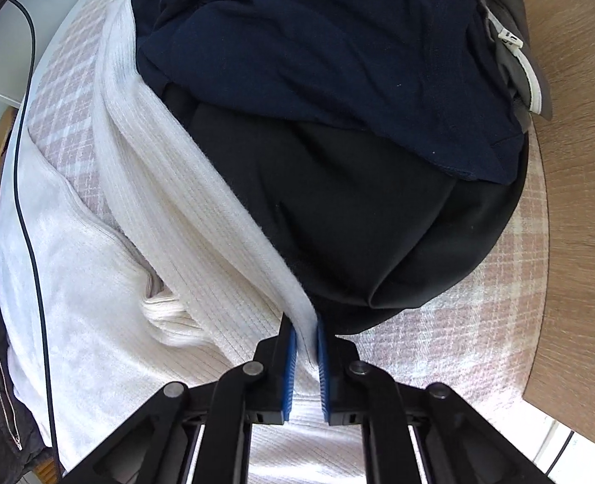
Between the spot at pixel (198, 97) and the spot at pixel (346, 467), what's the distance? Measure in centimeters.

The real-world distance between the spot at pixel (198, 97) and the spot at pixel (346, 467) is approximately 24.3 cm.

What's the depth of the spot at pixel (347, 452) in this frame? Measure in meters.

The distance between the lens and the spot at pixel (347, 452) is 0.130 m.

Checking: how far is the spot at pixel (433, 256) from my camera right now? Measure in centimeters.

In camera coordinates, the spot at pixel (433, 256) has a depth of 11.0 cm.

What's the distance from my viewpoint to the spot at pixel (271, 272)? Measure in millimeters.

From the lens, the spot at pixel (271, 272) is about 109 mm away.

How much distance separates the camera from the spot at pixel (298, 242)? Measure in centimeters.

The z-distance from the camera to the spot at pixel (298, 242) is 12.1 cm.

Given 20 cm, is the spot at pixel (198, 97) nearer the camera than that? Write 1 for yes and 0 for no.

1

